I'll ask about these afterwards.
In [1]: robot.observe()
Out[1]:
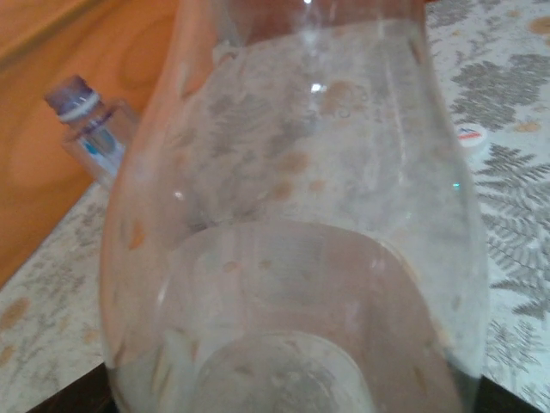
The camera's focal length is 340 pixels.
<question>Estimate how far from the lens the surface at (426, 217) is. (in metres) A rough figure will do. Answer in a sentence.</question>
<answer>That's 0.27 metres.</answer>
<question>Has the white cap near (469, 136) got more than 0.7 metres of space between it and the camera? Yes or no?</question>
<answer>no</answer>
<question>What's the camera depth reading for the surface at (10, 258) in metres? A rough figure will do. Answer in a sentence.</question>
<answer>I'd say 0.47 metres.</answer>
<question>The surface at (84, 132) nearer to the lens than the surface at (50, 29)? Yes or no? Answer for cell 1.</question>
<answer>yes</answer>
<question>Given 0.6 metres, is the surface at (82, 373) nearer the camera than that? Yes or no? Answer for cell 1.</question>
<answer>yes</answer>
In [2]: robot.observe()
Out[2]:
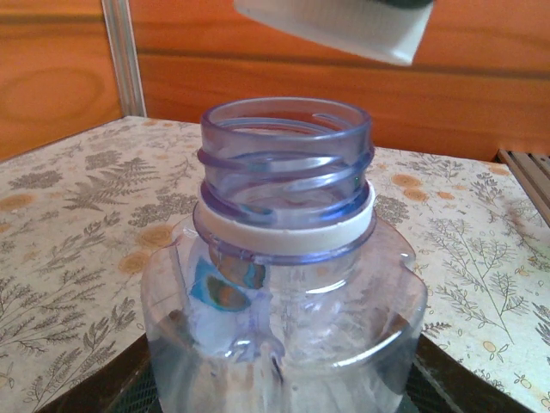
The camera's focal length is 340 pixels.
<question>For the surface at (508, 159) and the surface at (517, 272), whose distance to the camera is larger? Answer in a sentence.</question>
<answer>The surface at (508, 159) is deeper.</answer>
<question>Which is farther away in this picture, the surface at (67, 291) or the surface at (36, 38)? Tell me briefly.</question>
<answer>The surface at (36, 38), I'd say.</answer>
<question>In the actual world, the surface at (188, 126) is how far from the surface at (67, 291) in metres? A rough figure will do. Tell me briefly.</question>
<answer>Straight line: 0.44 metres.</answer>
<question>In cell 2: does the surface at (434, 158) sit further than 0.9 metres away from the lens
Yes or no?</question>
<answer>no</answer>
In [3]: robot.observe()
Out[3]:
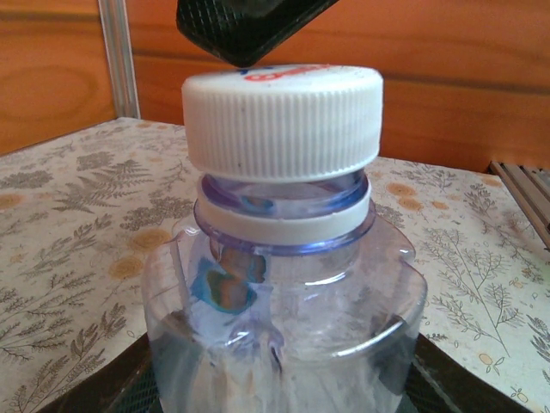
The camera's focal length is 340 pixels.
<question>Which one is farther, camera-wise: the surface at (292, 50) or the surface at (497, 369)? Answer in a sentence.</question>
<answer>The surface at (292, 50) is farther.</answer>
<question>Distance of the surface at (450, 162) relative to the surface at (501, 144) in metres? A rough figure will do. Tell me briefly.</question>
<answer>Somewhere around 0.08 metres.</answer>
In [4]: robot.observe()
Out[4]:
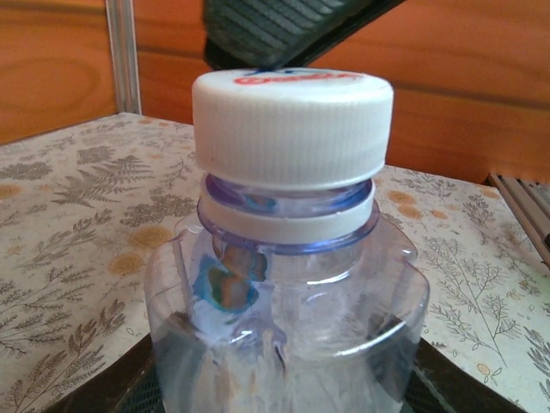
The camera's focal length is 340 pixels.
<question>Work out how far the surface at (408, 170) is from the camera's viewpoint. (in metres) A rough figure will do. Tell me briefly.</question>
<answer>About 0.56 metres.</answer>
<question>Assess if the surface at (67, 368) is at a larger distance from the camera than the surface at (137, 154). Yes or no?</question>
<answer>no</answer>
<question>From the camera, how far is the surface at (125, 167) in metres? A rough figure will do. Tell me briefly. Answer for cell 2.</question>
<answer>Maybe 0.47 metres.</answer>
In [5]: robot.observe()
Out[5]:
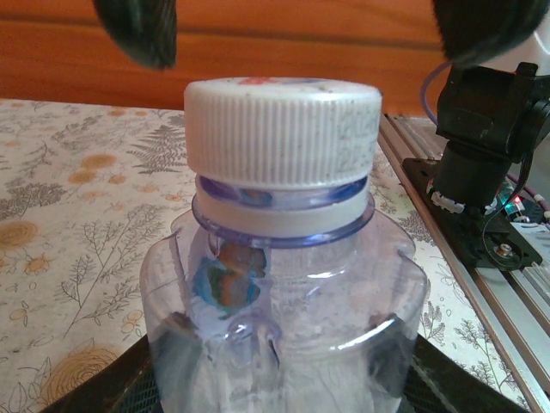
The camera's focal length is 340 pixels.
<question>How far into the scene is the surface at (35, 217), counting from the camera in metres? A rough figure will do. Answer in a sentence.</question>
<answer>It's 0.31 metres away.</answer>
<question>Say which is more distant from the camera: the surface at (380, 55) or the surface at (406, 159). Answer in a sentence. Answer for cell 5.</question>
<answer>The surface at (380, 55), it's more distant.</answer>
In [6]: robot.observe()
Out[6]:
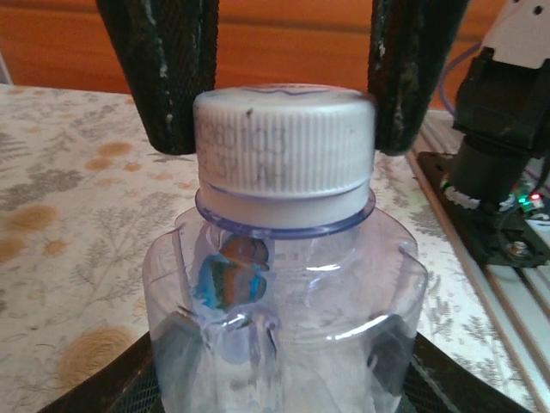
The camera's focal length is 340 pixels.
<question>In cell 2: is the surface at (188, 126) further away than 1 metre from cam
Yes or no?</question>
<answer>no</answer>
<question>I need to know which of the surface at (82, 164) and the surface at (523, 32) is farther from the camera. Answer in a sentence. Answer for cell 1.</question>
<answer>My answer is the surface at (523, 32).</answer>
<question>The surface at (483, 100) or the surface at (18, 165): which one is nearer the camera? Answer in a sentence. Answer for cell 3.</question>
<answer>The surface at (18, 165) is nearer the lens.</answer>
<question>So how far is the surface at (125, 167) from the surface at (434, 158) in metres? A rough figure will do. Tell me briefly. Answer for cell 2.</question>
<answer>Just about 0.47 metres.</answer>
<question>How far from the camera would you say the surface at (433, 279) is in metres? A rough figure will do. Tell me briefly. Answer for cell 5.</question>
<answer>0.28 metres from the camera.</answer>
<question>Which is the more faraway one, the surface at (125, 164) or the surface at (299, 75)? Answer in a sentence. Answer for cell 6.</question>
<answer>The more distant is the surface at (299, 75).</answer>
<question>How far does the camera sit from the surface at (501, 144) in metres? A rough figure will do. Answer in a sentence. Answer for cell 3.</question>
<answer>The camera is 0.56 metres from the surface at (501, 144).</answer>
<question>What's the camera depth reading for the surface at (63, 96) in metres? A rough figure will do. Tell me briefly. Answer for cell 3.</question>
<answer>About 0.61 metres.</answer>
